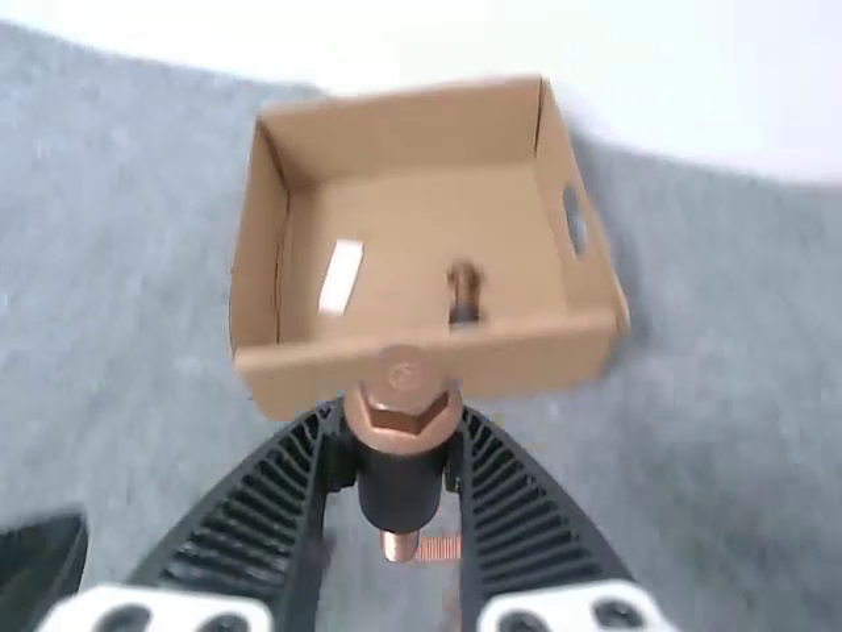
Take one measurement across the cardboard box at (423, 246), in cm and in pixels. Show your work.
True size ≈ 19.9 cm
Edge pixels: (233, 268), (599, 227)
Size in the image = √((599 - 233)² + (268 - 227)²) = 368 px
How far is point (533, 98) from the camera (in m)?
0.391
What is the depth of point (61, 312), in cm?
38.9
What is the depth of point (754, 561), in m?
0.281
